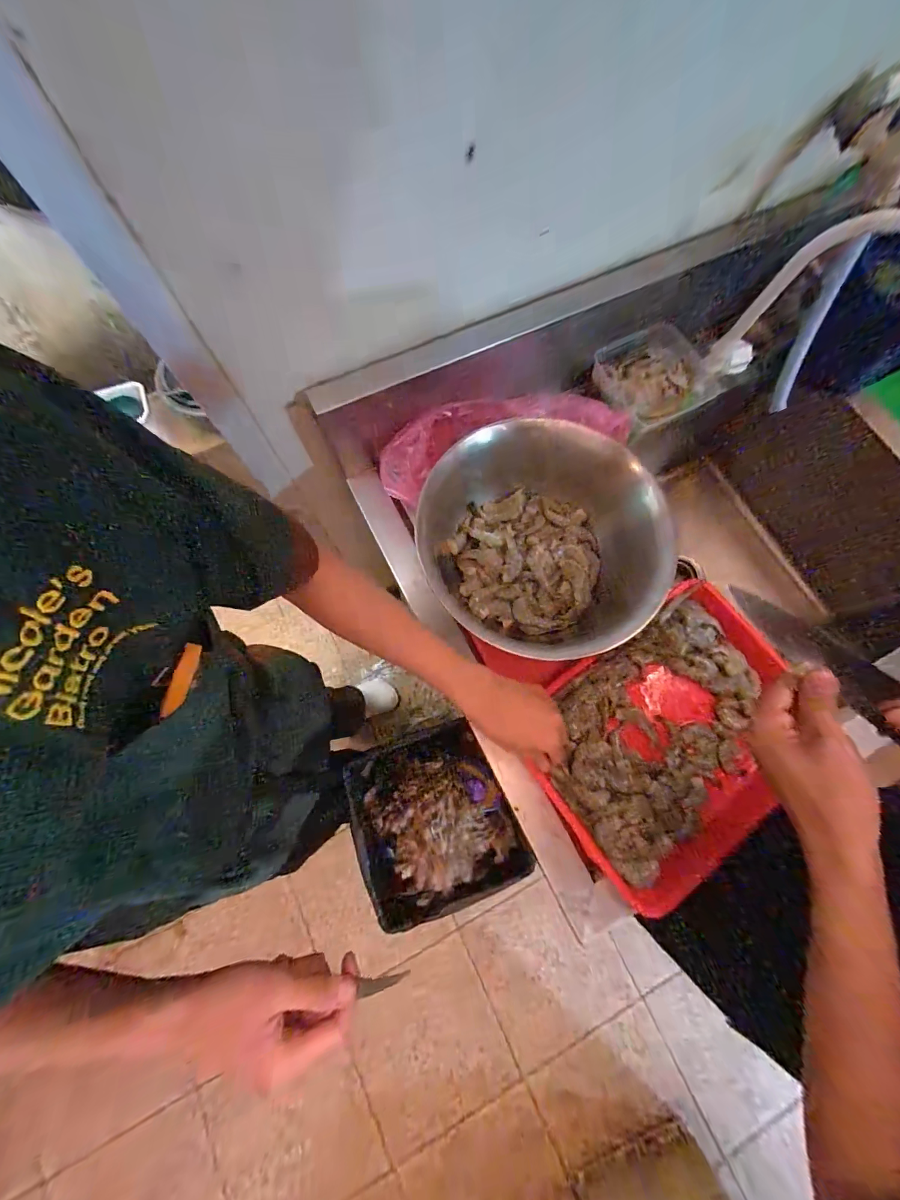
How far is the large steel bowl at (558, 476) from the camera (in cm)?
55.5
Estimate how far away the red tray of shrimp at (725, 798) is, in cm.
50.9
